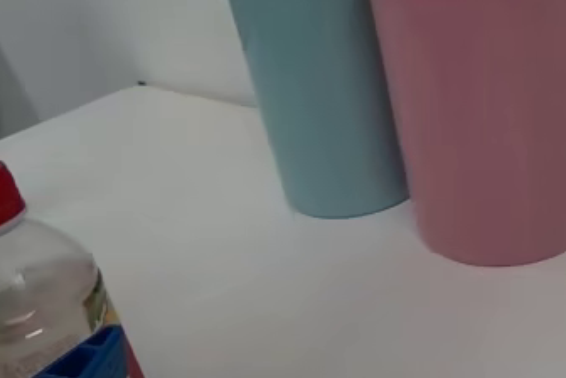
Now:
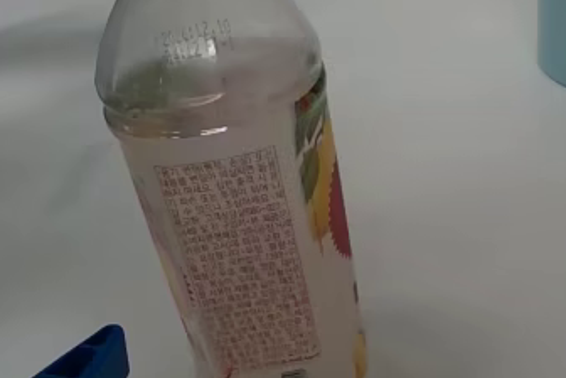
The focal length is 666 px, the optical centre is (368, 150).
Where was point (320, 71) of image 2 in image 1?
[97, 276]
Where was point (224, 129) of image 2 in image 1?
[41, 330]
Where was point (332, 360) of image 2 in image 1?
out of view
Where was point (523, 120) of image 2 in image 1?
[277, 250]
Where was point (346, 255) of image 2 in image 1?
out of view
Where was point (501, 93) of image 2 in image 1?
[259, 231]
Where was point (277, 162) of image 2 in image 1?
[79, 341]
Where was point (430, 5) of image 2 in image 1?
[198, 166]
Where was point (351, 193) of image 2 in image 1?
[152, 342]
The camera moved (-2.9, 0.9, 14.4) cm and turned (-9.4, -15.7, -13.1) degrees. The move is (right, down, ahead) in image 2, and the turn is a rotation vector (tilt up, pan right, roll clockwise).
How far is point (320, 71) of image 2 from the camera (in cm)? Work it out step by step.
In image 1: (97, 276)
Lens distortion: small
Corrected for the turn = (97, 276) rotated by (9.4, 15.7, 13.1) degrees = (286, 121)
Disparity in y = 121 - 71 = 50 px
Pixels from centre = 121 - 150 = -29 px
Depth = (focal length × move down - pixels from centre × move ahead) / disparity = (666 × 0.9 - (-29) × 14.4) / 50 = (599.4 - (-417.6)) / 50 = 1017 / 50 = 20.3 cm
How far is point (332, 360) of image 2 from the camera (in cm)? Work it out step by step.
In image 1: out of view, so can't triangulate
Estimated depth ≈ 23.7 cm
